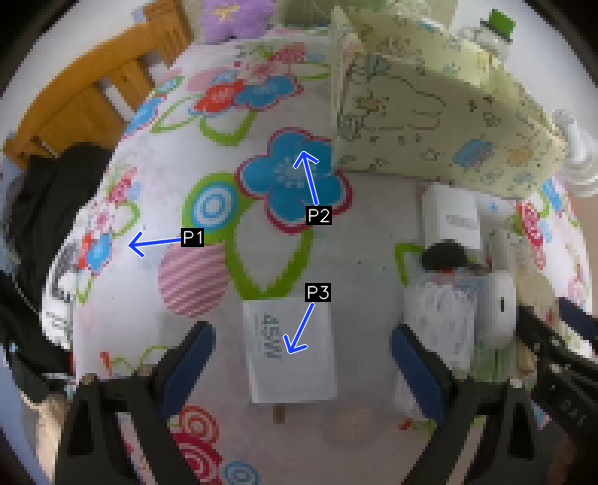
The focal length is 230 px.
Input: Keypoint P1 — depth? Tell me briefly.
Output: It's 14.9 cm away.
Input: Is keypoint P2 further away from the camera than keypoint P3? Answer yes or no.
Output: Yes.
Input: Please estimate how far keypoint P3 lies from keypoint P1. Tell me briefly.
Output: It comes to 15.1 cm.
